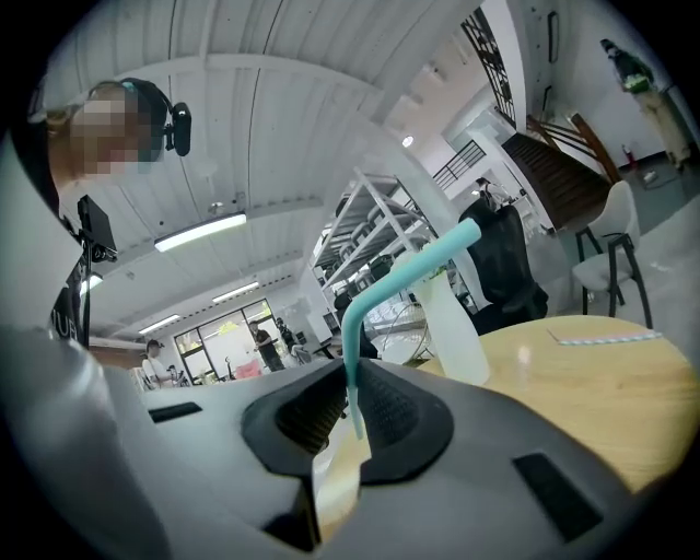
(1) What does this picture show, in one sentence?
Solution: It shows a wide-angle view from a gripper holding a bent teal straw near a round wooden table in a large, bright workspace with people in it.
(2) Report the depth value at pixel <446, 350>.
Solution: 28 centimeters
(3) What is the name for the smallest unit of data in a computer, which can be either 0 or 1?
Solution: It is called a bit.
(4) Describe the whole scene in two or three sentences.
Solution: A gripper with dark, textured jaws holds a bent teal straw beside a round wooden table, where a pale bottle-like object and a striped straw can be seen. Around it is a large, bright indoor space with a white ceiling, strip lights, metal shelving, chairs and a staircase. Several people are in the room, including one close by on the left wearing something on their head.
(5) What distance is the teal bendy straw at <405, 271> from the camera at?
Solution: 8 centimeters
